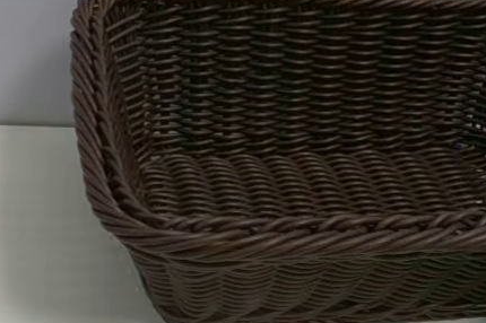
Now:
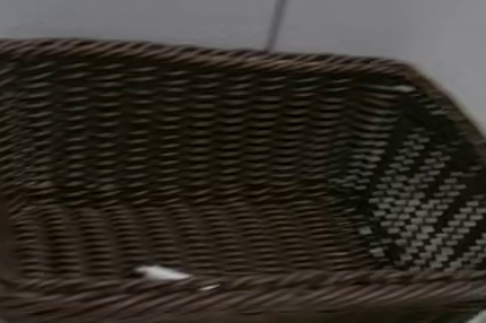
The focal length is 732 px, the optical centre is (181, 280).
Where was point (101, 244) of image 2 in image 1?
[230, 192]
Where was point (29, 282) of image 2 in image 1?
[175, 221]
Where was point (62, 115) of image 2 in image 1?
[190, 61]
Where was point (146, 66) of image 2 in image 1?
[276, 7]
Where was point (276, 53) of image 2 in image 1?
out of view
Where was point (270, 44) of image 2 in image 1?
out of view
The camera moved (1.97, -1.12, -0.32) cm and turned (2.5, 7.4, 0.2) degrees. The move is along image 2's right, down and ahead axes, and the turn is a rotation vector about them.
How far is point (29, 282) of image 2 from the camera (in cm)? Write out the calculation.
In image 1: (175, 221)
Lens distortion: small
Without the rotation = (175, 221) rotated by (-2.5, -7.4, -0.2) degrees = (80, 253)
Parallax in x = 80 - 29 = 51 px
Pixels from centre = 80 - 181 = -101 px
Depth = (focal length × move right - pixels from centre × move ahead) / parallax = (732 × 1.97 - (-101) × (-0.32)) / 51 = (1442.04 - 32.32) / 51 = 1409.72 / 51 = 27.6 cm
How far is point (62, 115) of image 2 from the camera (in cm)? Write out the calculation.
In image 1: (190, 61)
Lens distortion: small
Without the rotation = (190, 61) rotated by (-2.5, -7.4, -0.2) degrees = (95, 94)
Parallax in x = 95 - 62 = 33 px
Pixels from centre = 95 - 181 = -86 px
Depth = (focal length × move right - pixels from centre × move ahead) / parallax = (732 × 1.97 - (-86) × (-0.32)) / 33 = (1442.04 - 27.52) / 33 = 1414.52 / 33 = 42.9 cm
